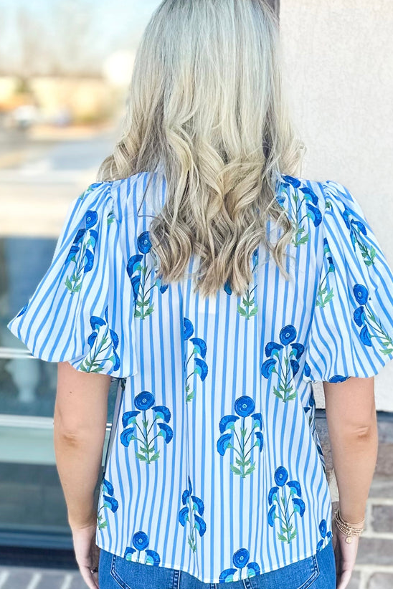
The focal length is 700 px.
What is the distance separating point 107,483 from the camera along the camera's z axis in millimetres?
1290

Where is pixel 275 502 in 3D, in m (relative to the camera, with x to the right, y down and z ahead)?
(0.14, 0.37, 1.24)

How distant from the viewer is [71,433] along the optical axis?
125 centimetres

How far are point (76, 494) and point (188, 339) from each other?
41 centimetres

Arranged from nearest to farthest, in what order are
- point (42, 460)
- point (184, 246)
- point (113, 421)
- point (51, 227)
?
point (184, 246)
point (113, 421)
point (42, 460)
point (51, 227)

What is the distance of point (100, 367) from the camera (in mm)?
1146

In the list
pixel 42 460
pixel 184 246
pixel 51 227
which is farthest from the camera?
pixel 51 227

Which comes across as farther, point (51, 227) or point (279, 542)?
point (51, 227)

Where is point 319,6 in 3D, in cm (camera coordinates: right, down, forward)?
(29, -67, 167)

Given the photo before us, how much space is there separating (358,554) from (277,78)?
4.39ft

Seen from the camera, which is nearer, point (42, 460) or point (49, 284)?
point (49, 284)

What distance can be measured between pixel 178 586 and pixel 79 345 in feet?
1.55

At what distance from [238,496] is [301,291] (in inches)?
14.6

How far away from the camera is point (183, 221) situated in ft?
3.64

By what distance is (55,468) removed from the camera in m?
2.36

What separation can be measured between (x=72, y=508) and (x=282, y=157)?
2.53 feet

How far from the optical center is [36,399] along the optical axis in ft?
8.17

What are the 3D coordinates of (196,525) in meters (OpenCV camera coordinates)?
(0.00, 0.41, 1.22)

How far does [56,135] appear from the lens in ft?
17.1

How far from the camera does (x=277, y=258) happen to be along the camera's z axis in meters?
1.12

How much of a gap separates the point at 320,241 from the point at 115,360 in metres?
0.39

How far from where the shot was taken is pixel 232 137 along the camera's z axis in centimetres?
111
